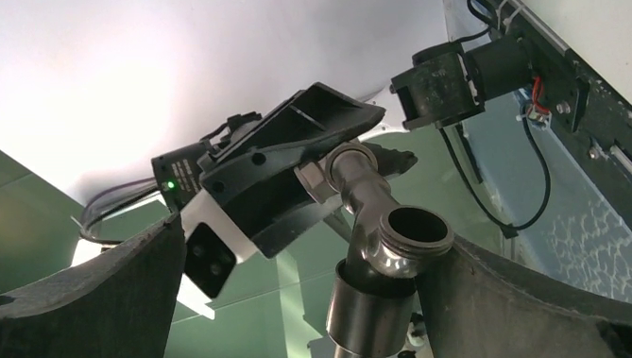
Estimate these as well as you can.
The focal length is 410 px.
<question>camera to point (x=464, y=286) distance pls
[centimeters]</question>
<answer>10.0 cm</answer>
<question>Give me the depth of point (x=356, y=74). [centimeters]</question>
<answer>82.5 cm</answer>
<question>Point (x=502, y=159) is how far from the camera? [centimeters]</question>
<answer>73.7 cm</answer>
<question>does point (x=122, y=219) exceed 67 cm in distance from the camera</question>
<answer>yes</answer>
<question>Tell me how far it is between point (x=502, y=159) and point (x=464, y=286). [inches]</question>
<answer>27.8 in</answer>
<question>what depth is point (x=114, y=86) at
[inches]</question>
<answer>29.8 in</answer>
